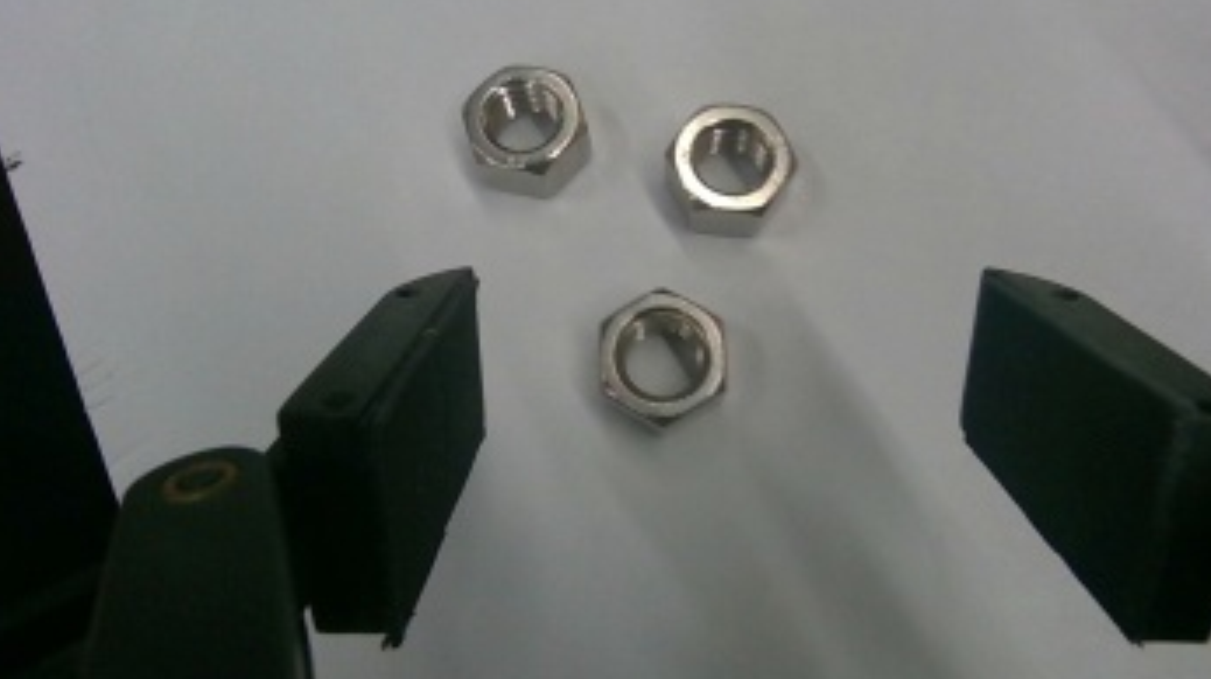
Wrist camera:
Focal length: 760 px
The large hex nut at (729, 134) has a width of 2.0 cm.
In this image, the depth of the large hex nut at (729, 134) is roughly 13.8 cm.
